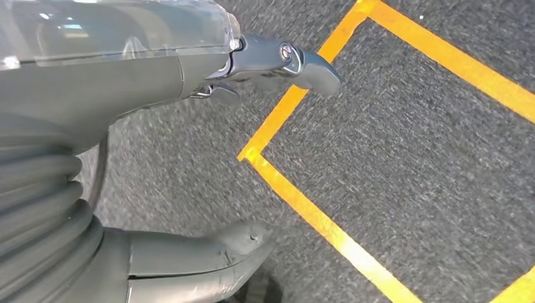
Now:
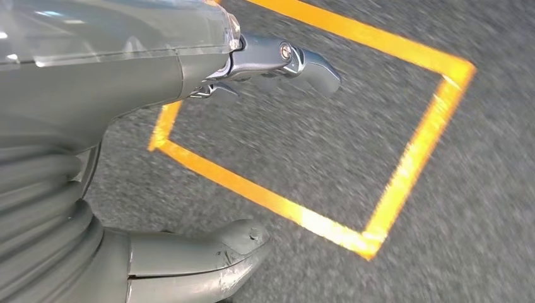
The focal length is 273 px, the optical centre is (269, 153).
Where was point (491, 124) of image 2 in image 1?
out of view
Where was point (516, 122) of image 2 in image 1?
out of view
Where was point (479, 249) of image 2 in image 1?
out of view
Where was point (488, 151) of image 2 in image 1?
out of view
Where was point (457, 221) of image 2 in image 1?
out of view
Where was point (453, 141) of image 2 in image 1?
out of view
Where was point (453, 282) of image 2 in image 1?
out of view
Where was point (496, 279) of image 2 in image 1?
out of view
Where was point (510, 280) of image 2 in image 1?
out of view
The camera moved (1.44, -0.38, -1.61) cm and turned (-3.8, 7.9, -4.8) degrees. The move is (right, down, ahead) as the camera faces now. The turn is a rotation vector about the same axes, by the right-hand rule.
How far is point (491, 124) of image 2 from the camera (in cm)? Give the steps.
Same point in image 1: out of view, so can't triangulate
Estimated depth: about 16.7 cm
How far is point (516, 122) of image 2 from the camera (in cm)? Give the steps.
Same point in image 1: out of view, so can't triangulate
Estimated depth: about 16.5 cm
